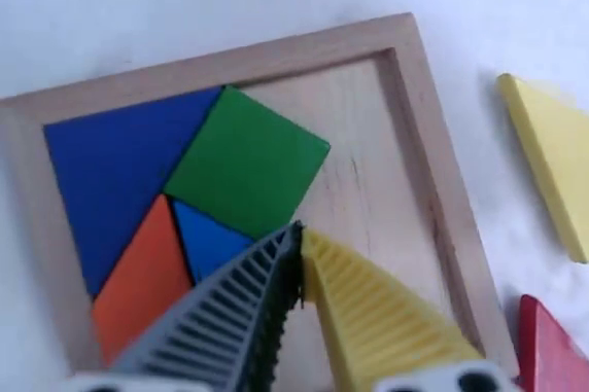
Prompt: I'm wondering whether the green square at pixel (250, 165) is less wide than 2 centimetres. Return a boolean.
Response: False

Prompt: Would you say the large blue triangle at pixel (115, 157) or the wooden tray at pixel (387, 196) is farther from the camera?
Response: It's the wooden tray.

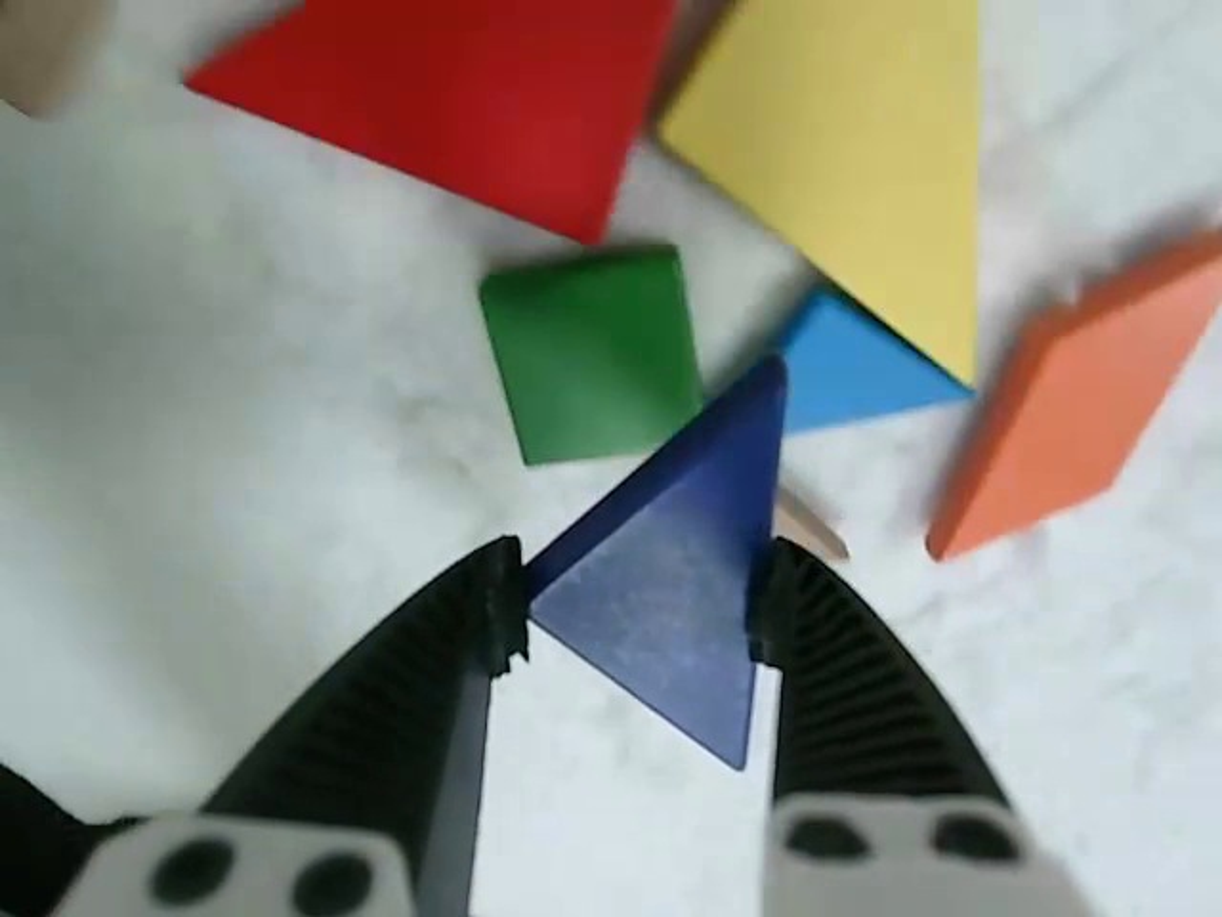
Prompt: Would you say the dark blue triangle at pixel (642, 587) or the green square at pixel (592, 333) is farther from the camera?
Response: It's the green square.

